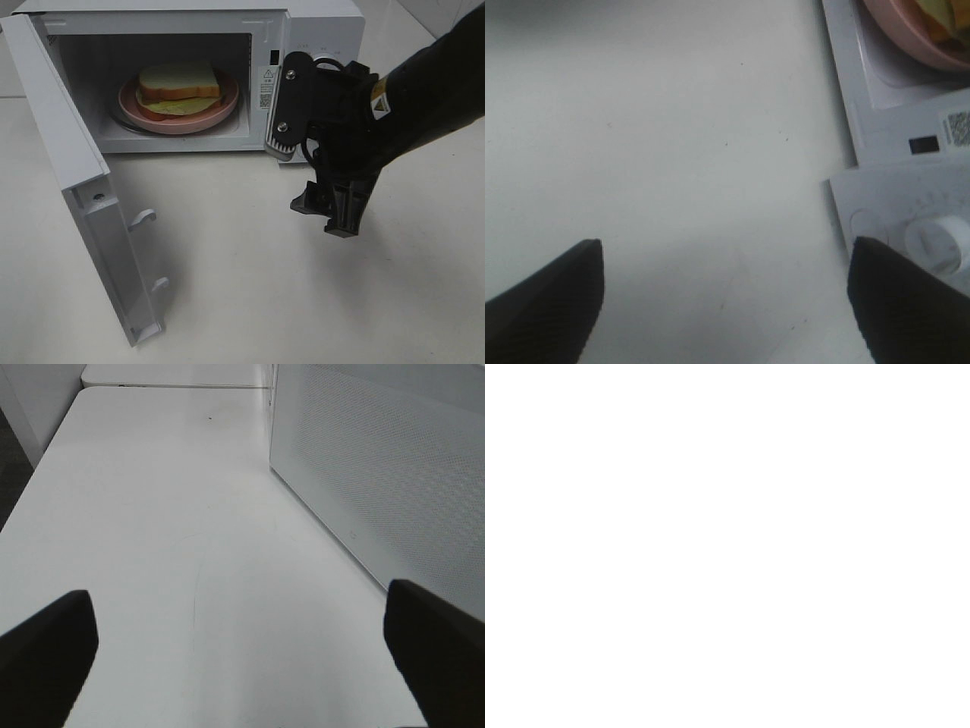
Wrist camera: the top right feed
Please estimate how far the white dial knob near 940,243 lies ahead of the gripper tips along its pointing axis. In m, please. That'd be 0.087 meters.
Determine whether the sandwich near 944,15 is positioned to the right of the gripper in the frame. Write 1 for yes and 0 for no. 1
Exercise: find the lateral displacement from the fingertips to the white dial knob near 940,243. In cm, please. It's 12.5 centimeters right.
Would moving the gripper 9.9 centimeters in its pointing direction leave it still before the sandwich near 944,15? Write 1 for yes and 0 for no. 1
